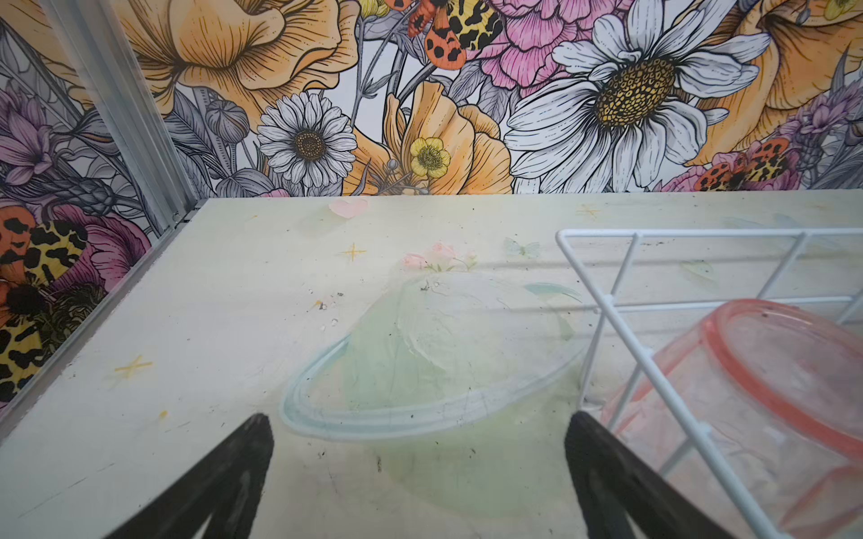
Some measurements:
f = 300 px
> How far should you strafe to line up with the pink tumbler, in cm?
12.5 cm to the right.
